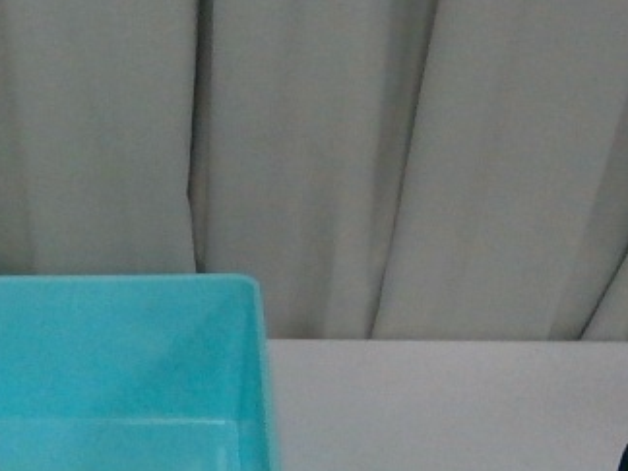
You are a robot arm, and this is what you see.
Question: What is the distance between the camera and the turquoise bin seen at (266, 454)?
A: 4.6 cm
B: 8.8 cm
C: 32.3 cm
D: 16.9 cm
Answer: C

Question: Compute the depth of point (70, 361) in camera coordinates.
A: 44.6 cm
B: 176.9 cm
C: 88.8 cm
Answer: A

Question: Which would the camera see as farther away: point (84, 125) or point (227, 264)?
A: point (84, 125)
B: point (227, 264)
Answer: B

